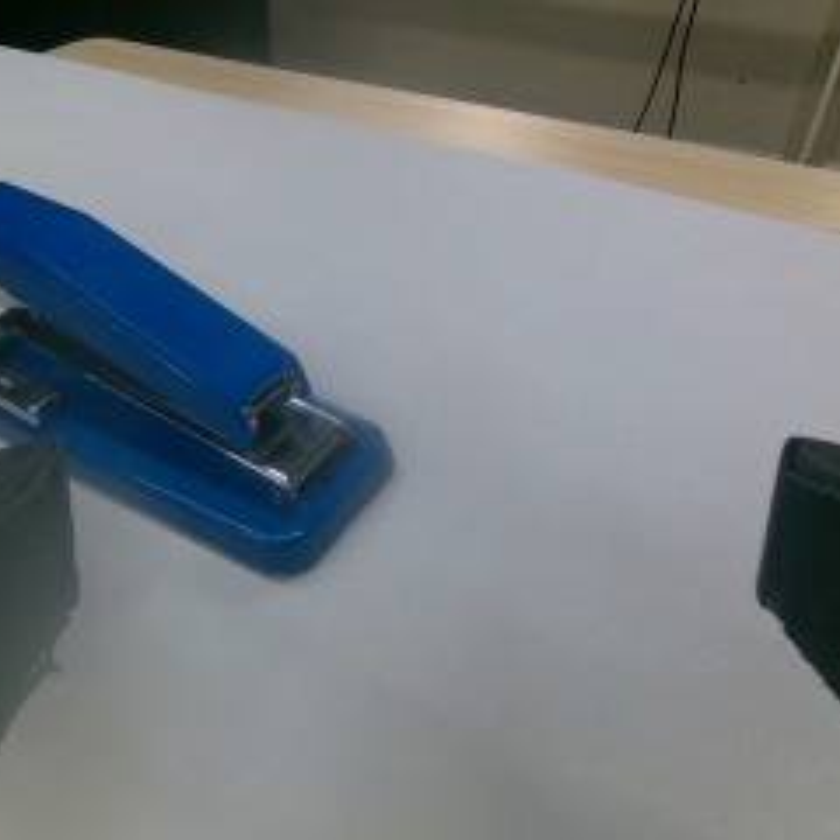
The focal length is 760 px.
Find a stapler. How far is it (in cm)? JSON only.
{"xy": [117, 365], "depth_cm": 20.0}
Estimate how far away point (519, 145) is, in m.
0.40
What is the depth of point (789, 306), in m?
0.24
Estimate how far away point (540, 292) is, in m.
0.26
